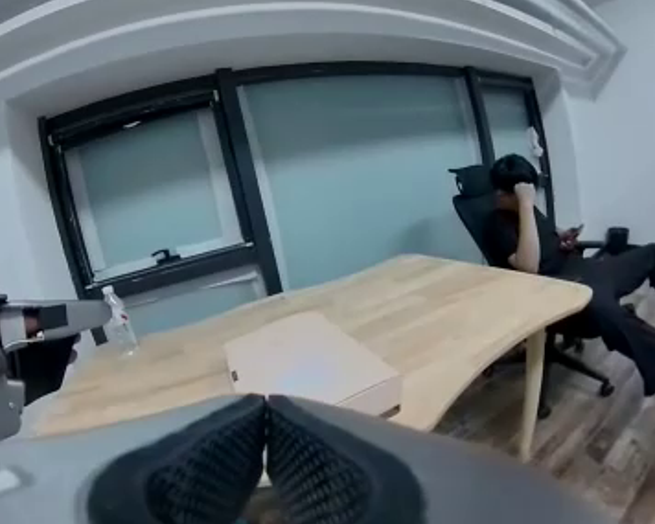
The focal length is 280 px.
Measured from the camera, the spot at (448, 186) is 1.80 metres away.
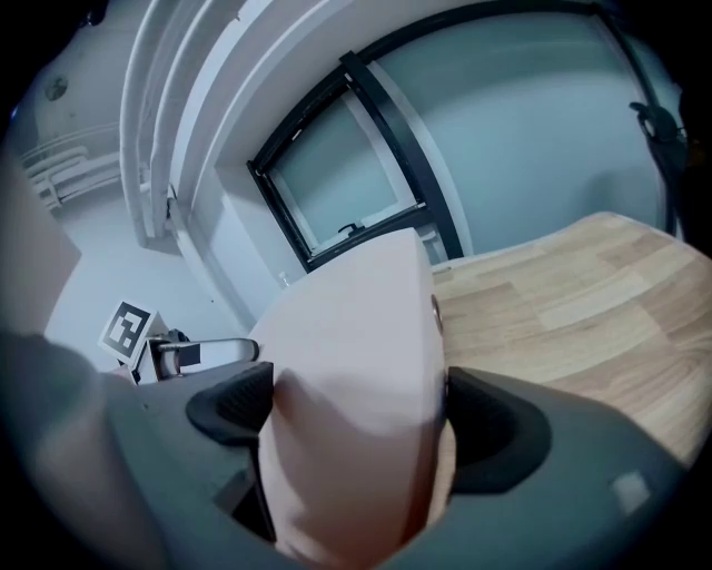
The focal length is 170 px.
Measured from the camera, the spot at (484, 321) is 0.25 metres away.
